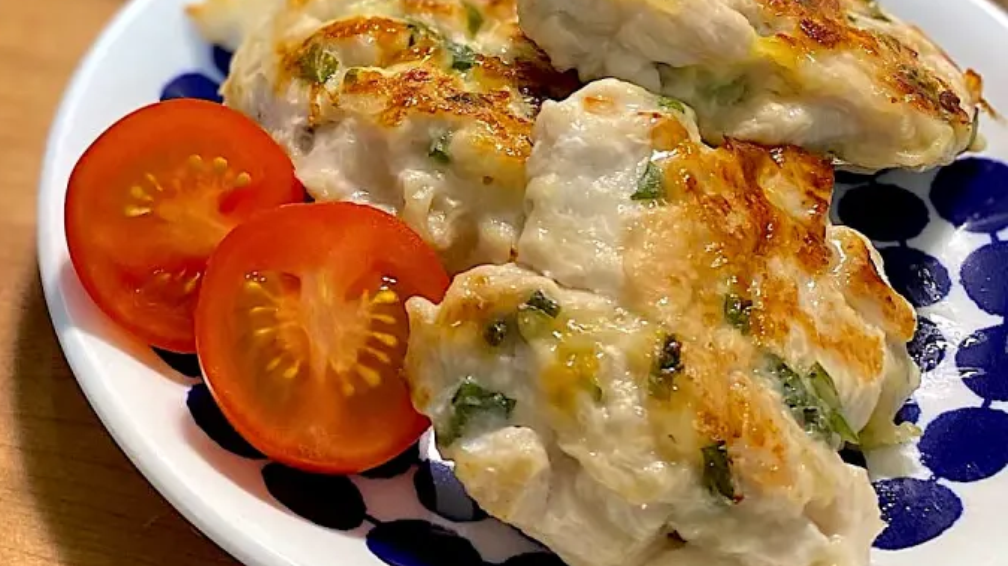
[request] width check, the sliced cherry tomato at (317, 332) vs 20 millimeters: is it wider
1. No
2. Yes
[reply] 2.
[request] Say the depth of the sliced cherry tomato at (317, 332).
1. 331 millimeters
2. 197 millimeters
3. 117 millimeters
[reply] 1.
